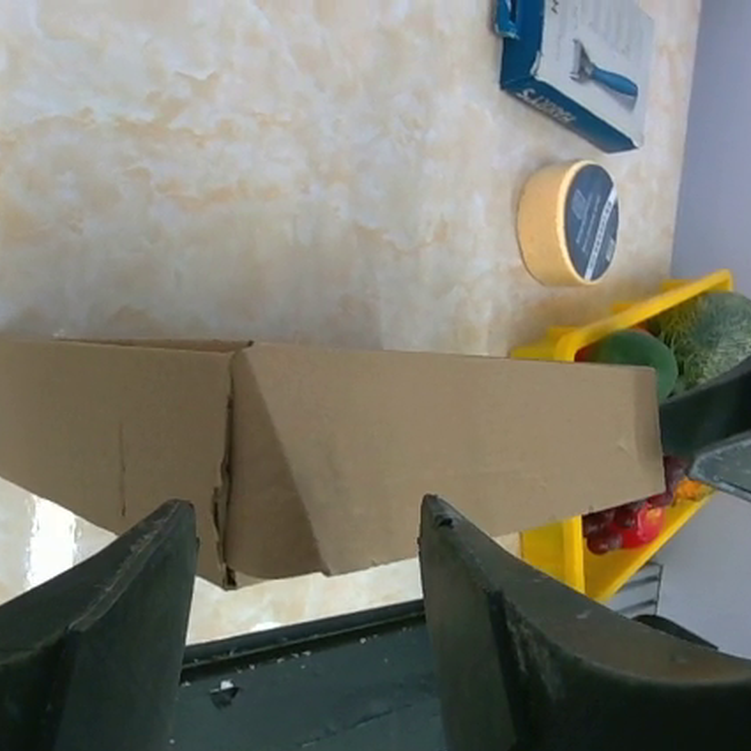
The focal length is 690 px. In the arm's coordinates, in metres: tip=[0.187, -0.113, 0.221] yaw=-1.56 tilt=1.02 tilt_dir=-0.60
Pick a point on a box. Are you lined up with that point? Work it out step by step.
Box: at (304, 451)
Where the gripper would land if lowered vertically: (154, 476)
Error right in the image ≈ 0.020 m
Error up in the image ≈ 0.010 m
Image right, in the arm's axes = (cos(yaw), sin(yaw)) = (cos(-1.56), sin(-1.56)) = (0.011, -1.000)
Image up, in the arm's axes = (-sin(yaw), cos(yaw)) = (1.000, 0.011)
Move = error right * image right + error up * image up = 0.020 * (0.011, -1.000) + 0.010 * (1.000, 0.011) = (0.010, -0.020) m
Goal = tip + move = (0.187, -0.113) + (0.010, -0.020) = (0.197, -0.133) m
Distance to move = sqrt(0.010^2 + (-0.020)^2) = 0.022 m
Lined up (within 0.02 m)? 0.022 >= 0.02, so no
